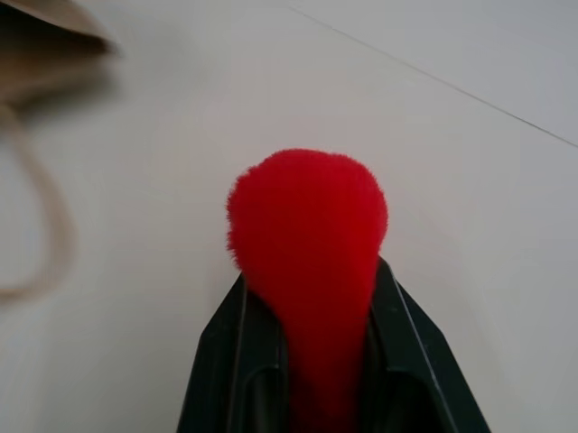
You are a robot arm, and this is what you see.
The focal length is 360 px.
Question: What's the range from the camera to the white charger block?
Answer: Not found.

Question: what is distance of the small red plush toy to the camera
Answer: About 6.3 centimeters.

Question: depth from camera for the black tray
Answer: No black tray in this image.

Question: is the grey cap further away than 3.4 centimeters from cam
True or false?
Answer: Can't see any grey cap.

